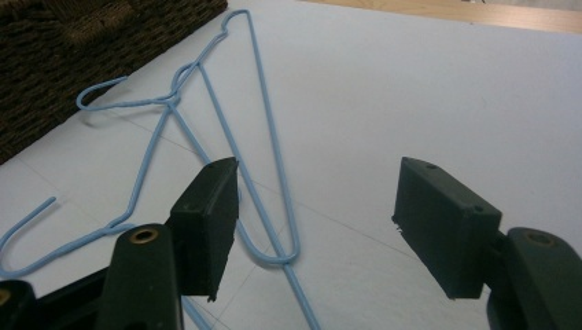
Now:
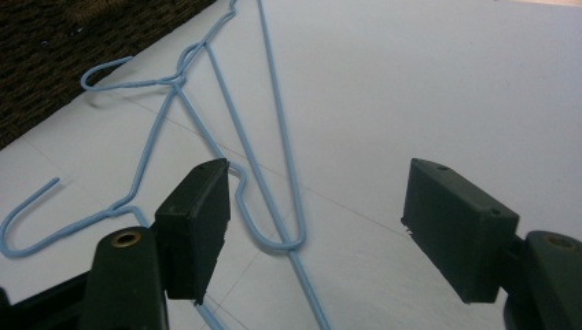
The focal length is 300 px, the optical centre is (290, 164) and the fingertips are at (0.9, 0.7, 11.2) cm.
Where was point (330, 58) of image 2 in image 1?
[319, 78]
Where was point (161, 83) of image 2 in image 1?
[156, 102]
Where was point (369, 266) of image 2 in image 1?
[361, 277]
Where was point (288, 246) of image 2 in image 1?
[283, 260]
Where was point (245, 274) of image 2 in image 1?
[242, 288]
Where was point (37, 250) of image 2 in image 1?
[33, 271]
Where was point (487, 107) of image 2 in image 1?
[467, 124]
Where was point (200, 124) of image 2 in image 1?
[195, 143]
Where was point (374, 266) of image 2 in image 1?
[365, 277]
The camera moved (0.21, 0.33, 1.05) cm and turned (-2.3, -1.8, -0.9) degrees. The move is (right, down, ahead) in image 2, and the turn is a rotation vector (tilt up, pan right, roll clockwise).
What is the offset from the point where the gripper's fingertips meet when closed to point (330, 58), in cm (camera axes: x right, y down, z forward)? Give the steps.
In image 1: (319, 78)
Lens distortion: small
Corrected for the turn = (319, 78) rotated by (2.3, 1.8, 0.9) degrees = (330, 65)
Parallax in y = 65 − 58 = 7 px, too small to triangulate
Estimated depth ≈ 29.9 cm
Right of the camera = (x − centre x) × depth ÷ focal length = (330 − 290) × 29.9 ÷ 300 = 4.0 cm
Down from the camera = (y − centre y) × depth ÷ focal length = (58 − 164) × 29.9 ÷ 300 = -10.6 cm
From the fingertips = (right, down, depth) − fingertips = (4.0, -10.6, 29.9) − (0.9, 0.7, 11.2) = (3.1, -11.3, 18.7) cm
Between the fingers? no
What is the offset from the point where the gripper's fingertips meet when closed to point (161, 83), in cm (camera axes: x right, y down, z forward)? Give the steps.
In image 1: (156, 102)
Lens distortion: small
Corrected for the turn = (156, 102) rotated by (2.3, 1.8, 0.9) degrees = (167, 88)
Parallax in x = 167 − 161 = 6 px, too small to triangulate
Estimated depth ≈ 30.7 cm
Right of the camera = (x − centre x) × depth ÷ focal length = (161 − 290) × 30.7 ÷ 300 = -13.2 cm
Down from the camera = (y − centre y) × depth ÷ focal length = (83 − 164) × 30.7 ÷ 300 = -8.3 cm
From the fingertips = (right, down, depth) − fingertips = (-13.2, -8.3, 30.7) − (0.9, 0.7, 11.2) = (-14.1, -9.0, 19.5) cm
Between the fingers? no
